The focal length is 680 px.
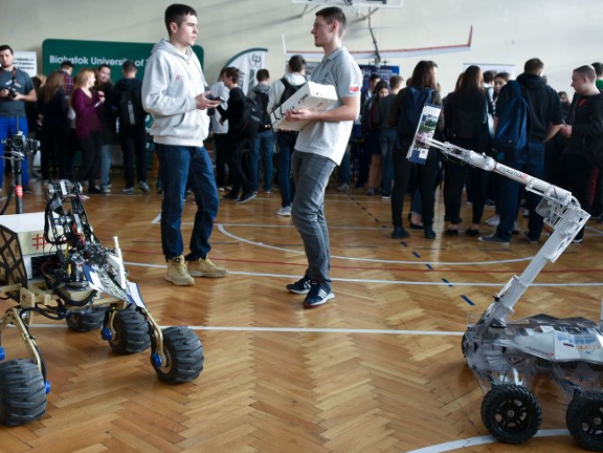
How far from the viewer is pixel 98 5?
11710 millimetres

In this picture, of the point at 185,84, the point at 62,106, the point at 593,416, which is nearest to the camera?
the point at 593,416

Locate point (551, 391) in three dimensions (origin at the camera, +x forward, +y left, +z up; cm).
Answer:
(285, -105, -69)

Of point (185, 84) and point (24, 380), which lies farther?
point (185, 84)

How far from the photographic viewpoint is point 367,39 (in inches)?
475

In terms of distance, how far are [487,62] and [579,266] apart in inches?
313

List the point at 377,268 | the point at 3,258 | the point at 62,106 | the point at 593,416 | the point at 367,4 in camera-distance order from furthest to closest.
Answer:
1. the point at 367,4
2. the point at 62,106
3. the point at 377,268
4. the point at 3,258
5. the point at 593,416

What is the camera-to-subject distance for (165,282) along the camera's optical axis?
4303mm

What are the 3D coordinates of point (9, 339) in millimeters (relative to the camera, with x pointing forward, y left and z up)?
(3261, 1408, -544)

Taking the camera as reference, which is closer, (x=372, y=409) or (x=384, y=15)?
(x=372, y=409)

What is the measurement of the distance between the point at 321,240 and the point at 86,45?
919 cm

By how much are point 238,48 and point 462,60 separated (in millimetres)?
4039

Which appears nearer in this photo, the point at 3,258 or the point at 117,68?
the point at 3,258

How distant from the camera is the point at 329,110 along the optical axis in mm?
3637

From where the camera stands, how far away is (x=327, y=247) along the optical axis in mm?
3949

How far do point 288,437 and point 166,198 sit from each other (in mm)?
2112

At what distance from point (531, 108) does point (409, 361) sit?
351cm

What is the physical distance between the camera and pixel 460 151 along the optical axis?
321cm

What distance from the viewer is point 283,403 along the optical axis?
2.65 meters

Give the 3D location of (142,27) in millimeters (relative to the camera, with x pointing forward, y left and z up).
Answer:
(11818, 2764, 3456)

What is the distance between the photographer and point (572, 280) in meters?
4.74

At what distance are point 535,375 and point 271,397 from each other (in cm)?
119

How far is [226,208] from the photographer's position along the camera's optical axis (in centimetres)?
744
